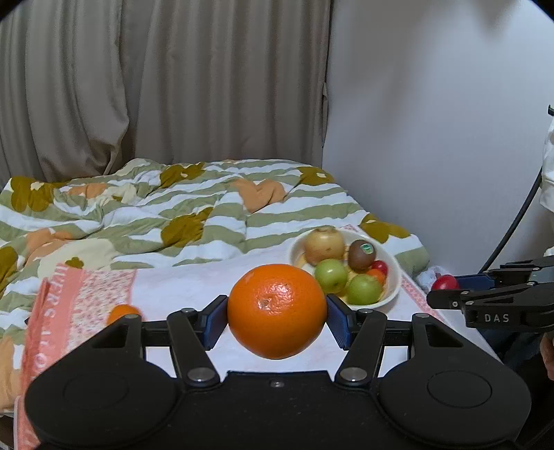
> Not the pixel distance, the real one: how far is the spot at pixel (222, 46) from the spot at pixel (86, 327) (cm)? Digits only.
134.2
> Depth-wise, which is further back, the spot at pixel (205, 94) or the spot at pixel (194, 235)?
spot at pixel (205, 94)
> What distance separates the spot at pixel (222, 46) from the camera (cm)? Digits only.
102.5
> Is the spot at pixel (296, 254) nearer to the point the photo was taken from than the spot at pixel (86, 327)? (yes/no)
no
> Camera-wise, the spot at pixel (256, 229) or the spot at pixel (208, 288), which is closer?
spot at pixel (208, 288)
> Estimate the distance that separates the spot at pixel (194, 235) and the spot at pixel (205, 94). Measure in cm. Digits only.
88.5
